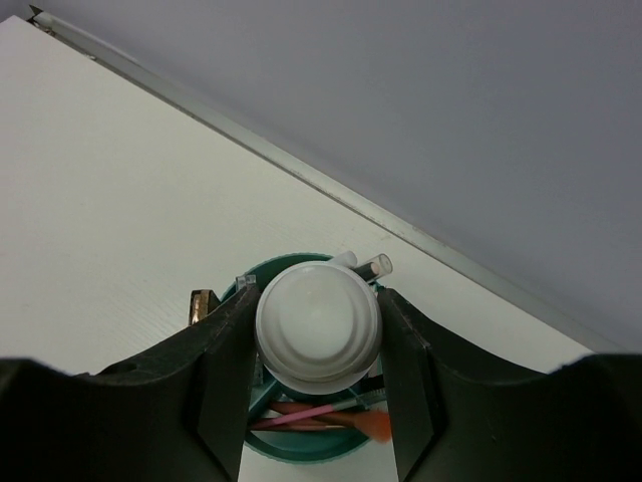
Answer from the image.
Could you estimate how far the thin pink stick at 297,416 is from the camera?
28.7cm
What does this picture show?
A dark gripper holds a white, round-topped object above a green round container of slender items on a white surface.
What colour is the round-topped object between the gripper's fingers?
White
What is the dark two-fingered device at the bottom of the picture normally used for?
It is used for grasping and holding objects.
